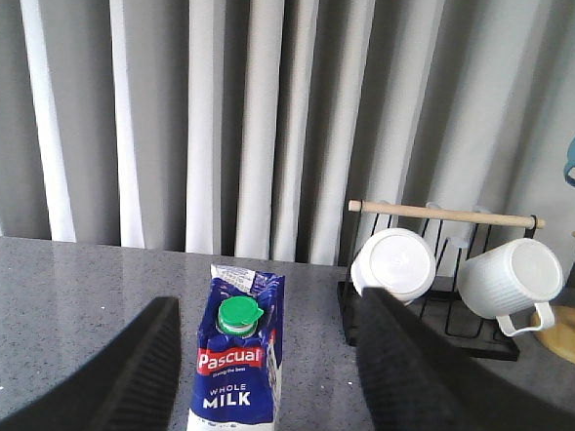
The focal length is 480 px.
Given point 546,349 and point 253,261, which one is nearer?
point 546,349

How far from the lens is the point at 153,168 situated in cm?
74.5

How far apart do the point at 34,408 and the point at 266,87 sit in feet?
2.109

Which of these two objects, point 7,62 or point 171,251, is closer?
point 7,62

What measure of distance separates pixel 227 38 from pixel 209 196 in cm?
24.0

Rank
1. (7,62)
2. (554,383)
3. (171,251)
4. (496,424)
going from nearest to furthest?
1. (496,424)
2. (554,383)
3. (7,62)
4. (171,251)

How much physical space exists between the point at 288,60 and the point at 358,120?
13.9 centimetres

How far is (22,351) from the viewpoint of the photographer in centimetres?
56.5

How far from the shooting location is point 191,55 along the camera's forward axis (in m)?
0.666

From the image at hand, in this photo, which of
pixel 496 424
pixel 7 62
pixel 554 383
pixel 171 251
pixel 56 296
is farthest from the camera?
pixel 171 251

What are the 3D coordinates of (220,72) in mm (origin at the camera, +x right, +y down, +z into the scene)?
(-96, -204, 677)

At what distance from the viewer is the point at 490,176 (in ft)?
2.423

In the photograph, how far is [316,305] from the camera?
2.299 ft

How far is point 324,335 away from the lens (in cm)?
64.4

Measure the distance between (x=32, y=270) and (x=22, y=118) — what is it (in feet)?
0.787

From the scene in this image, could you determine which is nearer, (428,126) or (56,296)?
(56,296)

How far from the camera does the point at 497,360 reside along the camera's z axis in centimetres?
63.5

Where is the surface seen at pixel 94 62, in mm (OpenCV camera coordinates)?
(-286, -226, 704)

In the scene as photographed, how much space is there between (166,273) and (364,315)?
657mm

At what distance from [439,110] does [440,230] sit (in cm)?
18.3

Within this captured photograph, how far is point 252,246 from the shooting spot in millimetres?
797

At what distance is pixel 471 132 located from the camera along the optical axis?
0.689 m

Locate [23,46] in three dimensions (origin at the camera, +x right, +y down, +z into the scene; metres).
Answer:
(-0.381, -0.245, 0.686)
